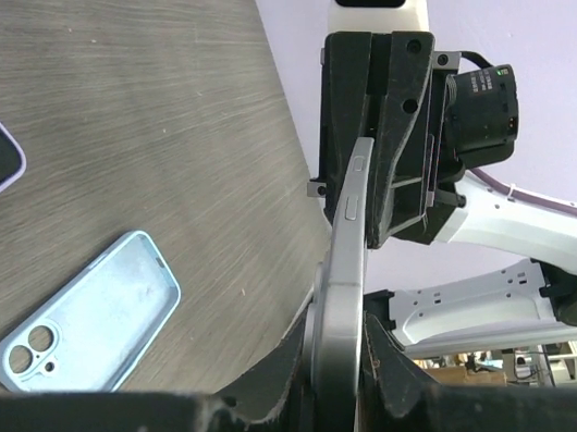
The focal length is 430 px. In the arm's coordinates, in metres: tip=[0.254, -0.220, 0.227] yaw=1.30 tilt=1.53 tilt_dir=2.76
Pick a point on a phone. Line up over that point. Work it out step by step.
Phone: at (10, 155)
Going straight down, the gripper lands: left of the image
Gap right in the image ≈ -0.031 m (measured parallel to the ground, though from here the point appears right of the landing spot)
Gap up in the image ≈ 0.131 m
Image right, in the arm's axes = (cos(yaw), sin(yaw)) = (cos(1.30), sin(1.30)) = (0.267, 0.964)
Image up, in the arm's axes = (-sin(yaw), cos(yaw)) = (-0.964, 0.267)
Move = gap right × image right + gap up × image up = -0.031 × (0.267, 0.964) + 0.131 × (-0.964, 0.267) = (-0.135, 0.005) m
Goal = tip + move = (0.254, -0.220) + (-0.135, 0.005) = (0.119, -0.215) m
Distance to move = √((-0.135)² + 0.005²) = 0.135 m
Lined up before moving (within 0.02 m)? 0.135 ≥ 0.02, so no
